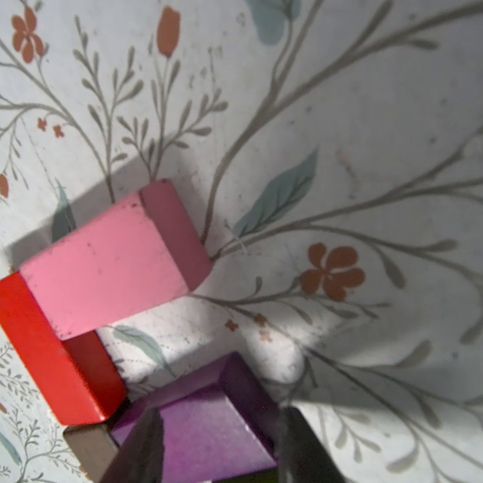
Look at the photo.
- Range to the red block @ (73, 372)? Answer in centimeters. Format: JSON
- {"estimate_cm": 12.0}
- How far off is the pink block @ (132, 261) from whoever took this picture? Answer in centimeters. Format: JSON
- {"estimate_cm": 9.0}
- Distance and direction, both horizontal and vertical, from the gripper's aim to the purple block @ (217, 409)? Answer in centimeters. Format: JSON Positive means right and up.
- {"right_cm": -0.3, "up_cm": 0.1}
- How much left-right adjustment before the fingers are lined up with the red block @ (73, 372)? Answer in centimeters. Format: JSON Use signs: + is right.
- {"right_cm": -5.6}
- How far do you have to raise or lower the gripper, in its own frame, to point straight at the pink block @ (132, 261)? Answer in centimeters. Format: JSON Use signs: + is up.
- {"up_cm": 4.2}
